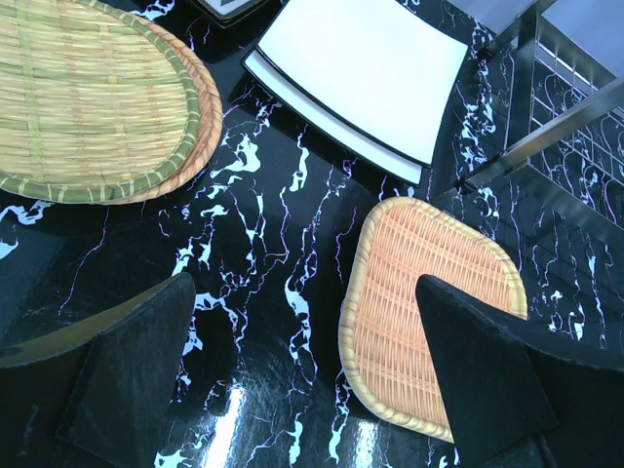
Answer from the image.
- Robot, is the orange-tan woven plate at (410, 239) under 13 inches from your finger tips?
- Yep.
- Is the round wicker plate at (100, 102) leftward or rightward of the gripper? Tell me briefly.
- Left.
- How far forward along the tool axis does the round wicker plate at (100, 102) sit relative to the gripper's fingertips, in inches? Answer in a sentence.
- I'd say 7.3 inches.
